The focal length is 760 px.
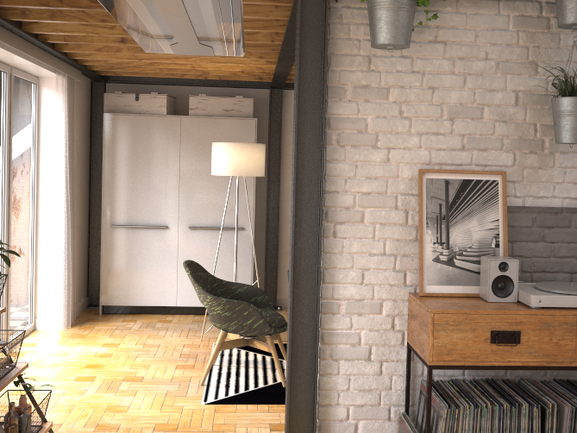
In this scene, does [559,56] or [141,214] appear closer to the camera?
[559,56]

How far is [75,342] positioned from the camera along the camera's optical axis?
256 inches

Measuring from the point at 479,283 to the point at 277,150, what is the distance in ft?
16.0

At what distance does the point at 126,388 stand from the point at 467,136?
2.99m

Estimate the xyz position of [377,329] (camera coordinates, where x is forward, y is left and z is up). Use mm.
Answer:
(3586, -417, -527)

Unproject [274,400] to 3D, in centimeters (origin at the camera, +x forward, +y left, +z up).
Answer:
(503, 9, -120)

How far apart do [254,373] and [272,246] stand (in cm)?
266

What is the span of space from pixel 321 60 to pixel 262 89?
479 cm

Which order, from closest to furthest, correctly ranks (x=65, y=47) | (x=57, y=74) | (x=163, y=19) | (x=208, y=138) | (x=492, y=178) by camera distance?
(x=163, y=19), (x=492, y=178), (x=65, y=47), (x=57, y=74), (x=208, y=138)

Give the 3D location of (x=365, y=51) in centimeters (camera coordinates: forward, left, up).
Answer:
(350, -35, 76)

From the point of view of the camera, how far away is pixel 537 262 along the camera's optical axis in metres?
3.57

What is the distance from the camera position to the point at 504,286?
3.33m

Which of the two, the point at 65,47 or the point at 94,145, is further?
the point at 94,145

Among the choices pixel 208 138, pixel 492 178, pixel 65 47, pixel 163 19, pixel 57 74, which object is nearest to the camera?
pixel 163 19

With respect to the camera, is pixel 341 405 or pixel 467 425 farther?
pixel 341 405

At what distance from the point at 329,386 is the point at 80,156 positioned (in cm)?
478

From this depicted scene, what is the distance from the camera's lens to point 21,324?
6603mm

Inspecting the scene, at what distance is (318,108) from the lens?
3.46 metres

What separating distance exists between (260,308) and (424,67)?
2.77 meters

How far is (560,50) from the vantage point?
354 cm

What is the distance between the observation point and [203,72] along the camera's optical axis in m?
7.24

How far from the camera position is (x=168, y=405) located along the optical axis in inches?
192

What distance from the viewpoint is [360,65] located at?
3500 millimetres
